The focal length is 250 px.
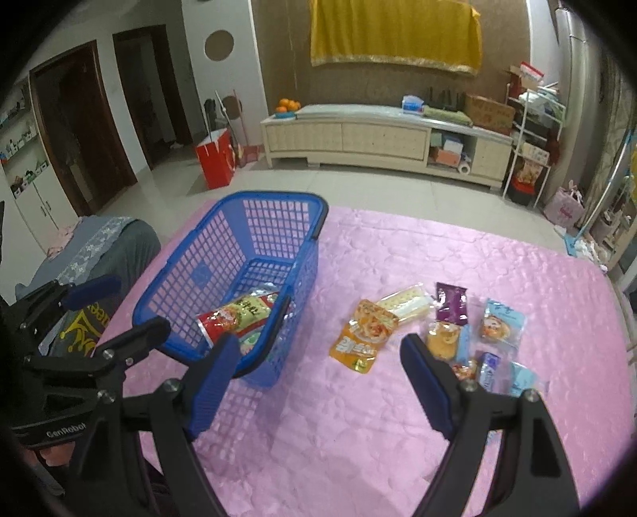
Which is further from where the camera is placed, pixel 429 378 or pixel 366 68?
pixel 366 68

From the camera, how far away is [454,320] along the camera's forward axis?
307mm

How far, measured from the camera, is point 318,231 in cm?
28.0

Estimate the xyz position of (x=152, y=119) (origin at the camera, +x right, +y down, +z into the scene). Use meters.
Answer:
(-2.578, -2.321, 2.562)

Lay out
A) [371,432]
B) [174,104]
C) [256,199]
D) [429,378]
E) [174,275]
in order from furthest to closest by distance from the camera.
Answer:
[174,104] → [256,199] → [174,275] → [371,432] → [429,378]

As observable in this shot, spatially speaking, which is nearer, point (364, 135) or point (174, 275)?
point (174, 275)

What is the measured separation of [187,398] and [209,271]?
306 millimetres

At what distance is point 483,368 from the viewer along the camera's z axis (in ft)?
0.80

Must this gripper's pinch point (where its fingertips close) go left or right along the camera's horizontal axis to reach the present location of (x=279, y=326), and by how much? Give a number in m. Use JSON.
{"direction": "left", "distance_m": 0.036}

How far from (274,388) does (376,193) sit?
4.170 feet

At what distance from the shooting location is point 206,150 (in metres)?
1.35

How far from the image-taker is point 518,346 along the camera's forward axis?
0.778 ft

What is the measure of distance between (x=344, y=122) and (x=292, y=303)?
1.43 metres

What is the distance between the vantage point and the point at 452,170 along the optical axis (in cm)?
133.6

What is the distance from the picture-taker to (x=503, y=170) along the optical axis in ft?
3.86

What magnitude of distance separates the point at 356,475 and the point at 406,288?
0.28m

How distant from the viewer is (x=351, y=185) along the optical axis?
1.41m

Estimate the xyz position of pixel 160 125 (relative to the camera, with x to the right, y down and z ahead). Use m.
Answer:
(-2.452, -2.227, 2.660)

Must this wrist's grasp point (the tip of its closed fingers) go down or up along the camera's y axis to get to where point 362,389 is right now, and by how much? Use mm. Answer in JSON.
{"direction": "down", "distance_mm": 109}

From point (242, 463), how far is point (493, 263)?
0.51 m

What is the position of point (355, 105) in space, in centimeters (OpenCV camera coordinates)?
(25.7, -116.5, 142.9)

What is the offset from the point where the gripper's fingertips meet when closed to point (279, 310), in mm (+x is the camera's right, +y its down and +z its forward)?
(-36, -1, 82)

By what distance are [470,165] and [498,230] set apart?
0.50 m

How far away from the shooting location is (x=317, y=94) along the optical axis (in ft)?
4.94

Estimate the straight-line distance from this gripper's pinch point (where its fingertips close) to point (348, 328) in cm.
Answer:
19.2

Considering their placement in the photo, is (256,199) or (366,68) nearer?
(256,199)

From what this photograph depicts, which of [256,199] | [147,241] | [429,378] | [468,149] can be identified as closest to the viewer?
[429,378]
